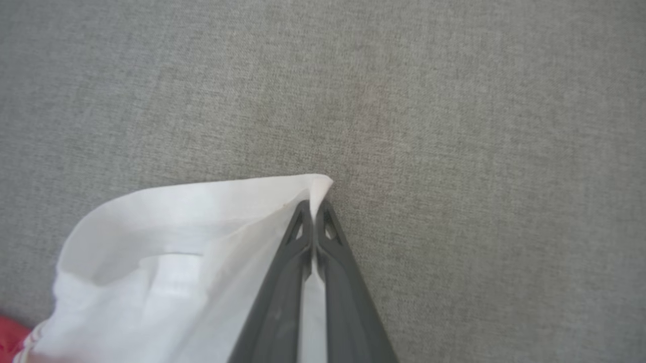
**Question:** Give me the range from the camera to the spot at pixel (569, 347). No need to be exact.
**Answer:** Approximately 9 cm.

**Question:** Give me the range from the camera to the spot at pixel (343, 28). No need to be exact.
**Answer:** Approximately 11 cm.

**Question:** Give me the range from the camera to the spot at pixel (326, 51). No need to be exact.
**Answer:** Approximately 10 cm.

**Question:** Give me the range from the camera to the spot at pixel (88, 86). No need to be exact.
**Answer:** Approximately 11 cm.

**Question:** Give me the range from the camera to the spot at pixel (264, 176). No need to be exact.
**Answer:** Approximately 10 cm.

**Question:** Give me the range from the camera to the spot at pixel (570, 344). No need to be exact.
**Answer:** Approximately 9 cm.

